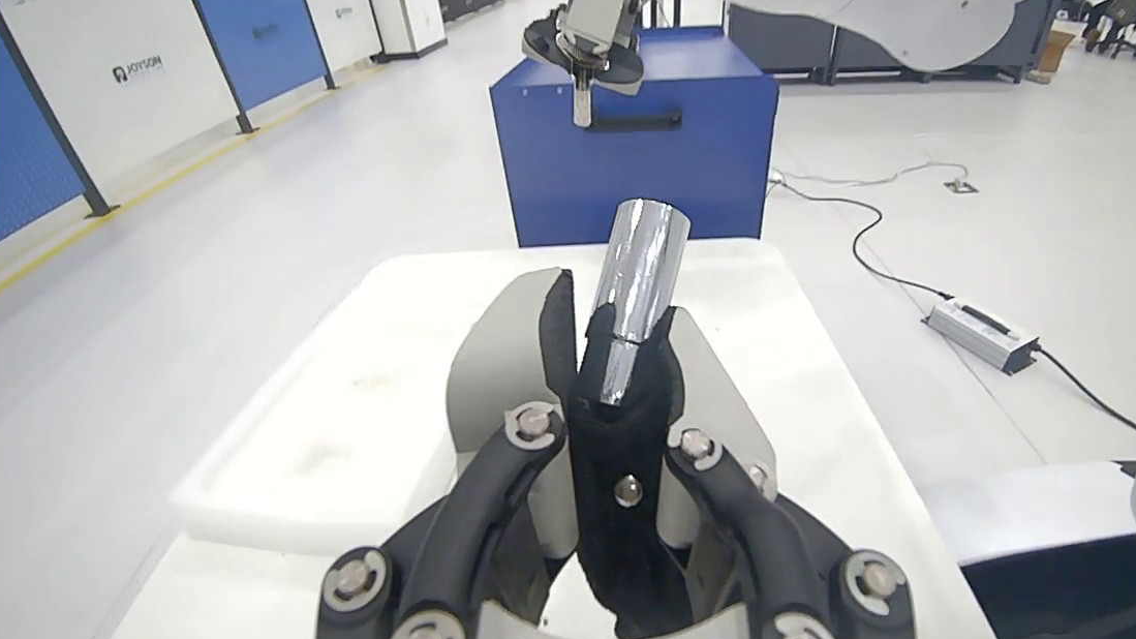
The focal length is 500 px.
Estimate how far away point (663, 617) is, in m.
0.109
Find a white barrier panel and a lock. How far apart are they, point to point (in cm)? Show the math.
White barrier panel: pixel (143, 70), depth ≈ 284.8 cm
Lock: pixel (641, 267), depth ≈ 12.8 cm
Difference in the image plane ≈ 335.6 cm
Depth difference = 284.8 - 12.8 = 272.0 cm
Distance = sqrt(difference in the image plane^2 + depth difference^2) = sqrt(335.6^2 + 272.0^2) = 432.0 cm
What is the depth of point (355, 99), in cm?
441.6
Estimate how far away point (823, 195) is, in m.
2.311
